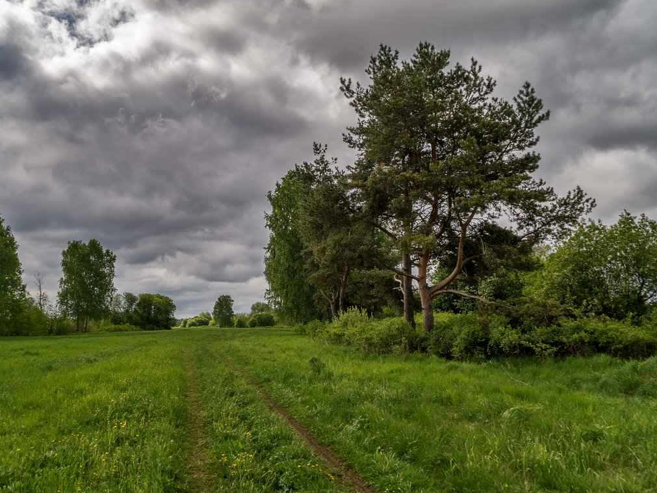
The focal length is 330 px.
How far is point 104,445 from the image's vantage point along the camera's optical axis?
244 inches

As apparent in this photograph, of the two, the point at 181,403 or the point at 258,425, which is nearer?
the point at 258,425

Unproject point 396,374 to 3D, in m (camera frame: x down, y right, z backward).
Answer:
(4.70, 2.49, -12.21)

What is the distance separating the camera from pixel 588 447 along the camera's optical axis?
5556mm

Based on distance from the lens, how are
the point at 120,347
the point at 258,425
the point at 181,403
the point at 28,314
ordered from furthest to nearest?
the point at 28,314
the point at 120,347
the point at 181,403
the point at 258,425

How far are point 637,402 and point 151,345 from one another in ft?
99.9

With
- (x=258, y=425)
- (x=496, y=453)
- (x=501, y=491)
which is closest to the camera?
(x=501, y=491)

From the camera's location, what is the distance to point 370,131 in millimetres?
18660

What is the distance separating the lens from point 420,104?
54.4 feet

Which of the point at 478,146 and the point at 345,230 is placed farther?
the point at 345,230

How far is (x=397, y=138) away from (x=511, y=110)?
5.29 meters

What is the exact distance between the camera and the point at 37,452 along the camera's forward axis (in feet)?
19.0

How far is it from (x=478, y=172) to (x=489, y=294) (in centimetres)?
1362

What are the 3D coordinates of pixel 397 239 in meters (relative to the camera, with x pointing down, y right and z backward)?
(-0.37, 3.65, -17.52)

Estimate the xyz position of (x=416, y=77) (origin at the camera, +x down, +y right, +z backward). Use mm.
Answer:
(-8144, 4255, -15914)

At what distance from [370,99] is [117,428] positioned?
18.0 m

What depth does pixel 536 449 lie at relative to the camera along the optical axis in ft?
18.3

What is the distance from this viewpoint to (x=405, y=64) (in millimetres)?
17536

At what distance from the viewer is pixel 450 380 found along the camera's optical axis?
35.1 ft

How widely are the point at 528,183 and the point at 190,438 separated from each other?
1667 cm

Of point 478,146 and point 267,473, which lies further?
point 478,146

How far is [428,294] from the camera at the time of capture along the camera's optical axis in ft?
60.9

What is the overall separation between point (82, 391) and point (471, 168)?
16897mm
